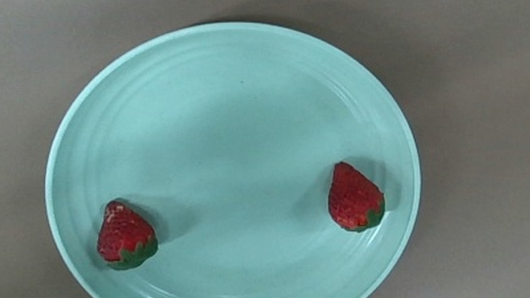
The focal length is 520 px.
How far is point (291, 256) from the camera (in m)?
0.313
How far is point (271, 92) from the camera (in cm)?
27.5
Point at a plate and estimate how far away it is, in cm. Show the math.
Location: (231, 125)
Opposite edges: (45, 186), (421, 186)
Span in the image = 421 - 45 = 376 px
Actual span ≈ 19.5 cm
Distance from the camera = focal length * actual span / span in the image = 520 * 19.5 / 376 = 27.0 cm
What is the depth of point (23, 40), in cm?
25.5
